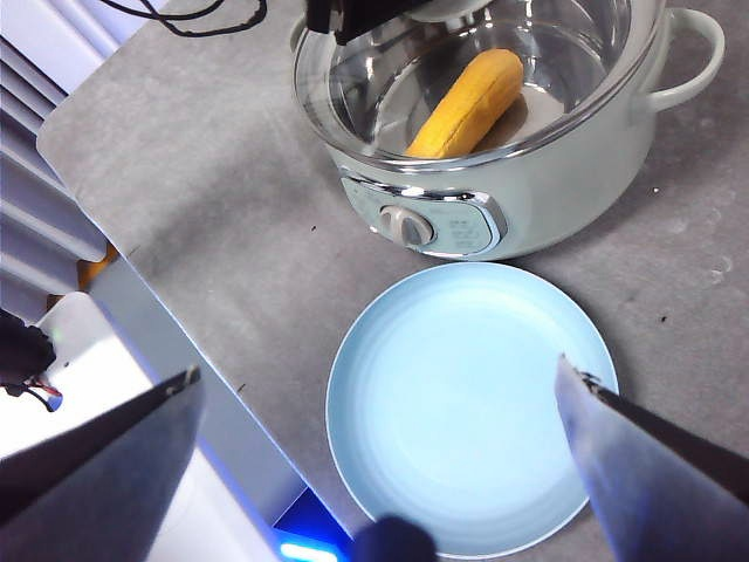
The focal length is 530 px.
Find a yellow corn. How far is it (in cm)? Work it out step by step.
Pixel: (467, 105)
Opposite edges: (447, 92), (490, 129)
Size in the image = sqrt((490 - 447)^2 + (129 - 92)^2) = 57 px
True size ≈ 4.3 cm
Distance = focal length * true size / size in the image = 530 * 4.3 / 57 = 40.0 cm
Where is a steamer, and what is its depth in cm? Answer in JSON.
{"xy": [562, 199], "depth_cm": 33.8}
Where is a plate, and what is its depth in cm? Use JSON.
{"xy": [468, 399], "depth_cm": 37.5}
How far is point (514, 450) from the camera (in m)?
0.351
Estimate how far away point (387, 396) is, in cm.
39.7
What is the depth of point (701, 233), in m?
0.376
